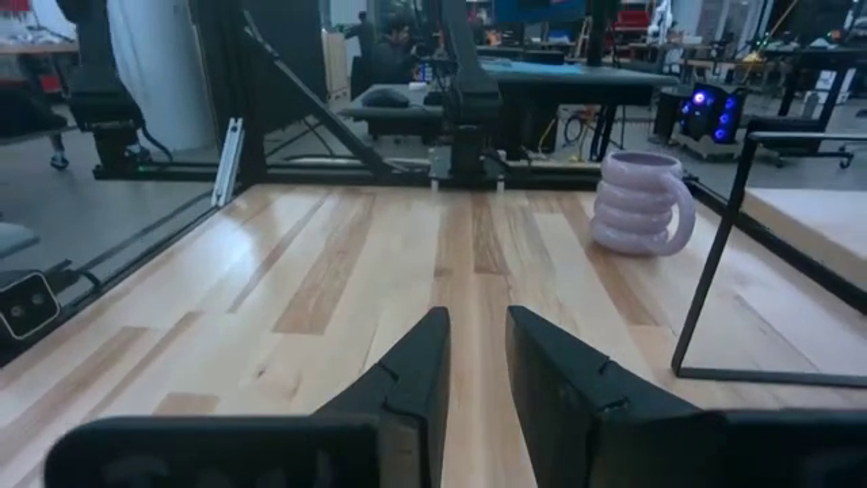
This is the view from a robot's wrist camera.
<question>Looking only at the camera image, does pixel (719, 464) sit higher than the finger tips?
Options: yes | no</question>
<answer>no</answer>
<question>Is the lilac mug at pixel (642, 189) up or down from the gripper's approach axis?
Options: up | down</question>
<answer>down</answer>
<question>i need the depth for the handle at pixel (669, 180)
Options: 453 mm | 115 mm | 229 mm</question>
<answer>453 mm</answer>
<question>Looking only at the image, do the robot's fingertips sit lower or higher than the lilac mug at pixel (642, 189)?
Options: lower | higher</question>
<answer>lower</answer>
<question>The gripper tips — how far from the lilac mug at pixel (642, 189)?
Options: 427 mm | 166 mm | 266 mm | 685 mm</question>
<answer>427 mm</answer>
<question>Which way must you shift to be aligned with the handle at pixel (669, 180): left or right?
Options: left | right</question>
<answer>right</answer>
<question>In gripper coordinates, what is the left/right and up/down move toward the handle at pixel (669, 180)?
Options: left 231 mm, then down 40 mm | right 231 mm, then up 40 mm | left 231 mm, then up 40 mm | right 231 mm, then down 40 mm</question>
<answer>right 231 mm, then down 40 mm</answer>
